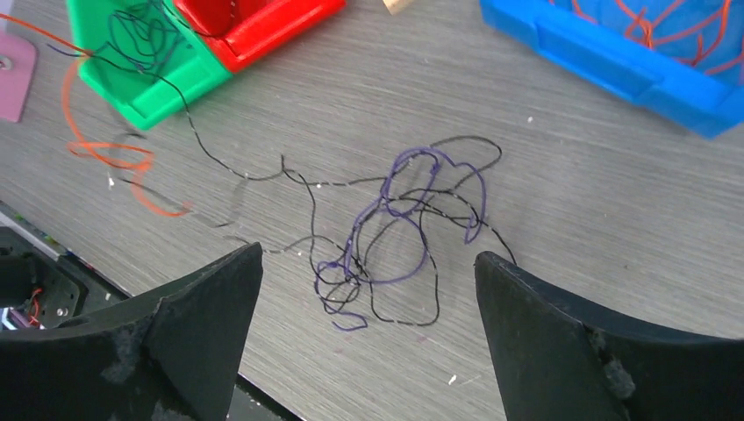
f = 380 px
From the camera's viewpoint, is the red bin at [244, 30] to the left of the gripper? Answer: Yep.
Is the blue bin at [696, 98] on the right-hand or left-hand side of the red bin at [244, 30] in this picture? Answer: Right.
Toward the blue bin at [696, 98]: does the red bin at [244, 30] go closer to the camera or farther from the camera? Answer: Closer.
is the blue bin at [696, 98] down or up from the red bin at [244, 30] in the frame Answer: Down.
